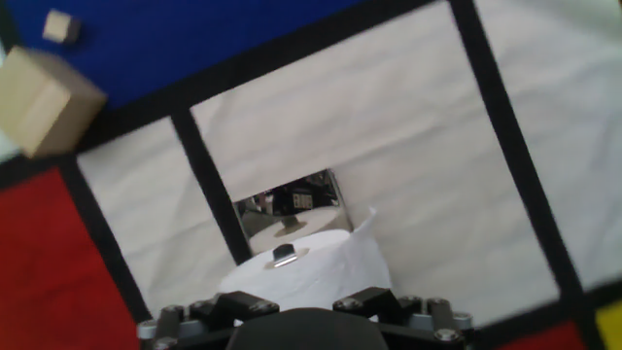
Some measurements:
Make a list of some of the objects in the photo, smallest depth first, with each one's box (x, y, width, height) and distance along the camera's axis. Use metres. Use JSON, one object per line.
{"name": "white toilet paper roll", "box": [220, 219, 171, 91], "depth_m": 0.310}
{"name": "wooden block", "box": [0, 47, 107, 110], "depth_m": 0.349}
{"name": "wooden block", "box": [43, 10, 38, 34], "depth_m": 0.380}
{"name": "white toilet paper roll", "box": [250, 207, 99, 47], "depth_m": 0.403}
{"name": "metal toilet paper holder", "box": [233, 169, 121, 78], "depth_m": 0.404}

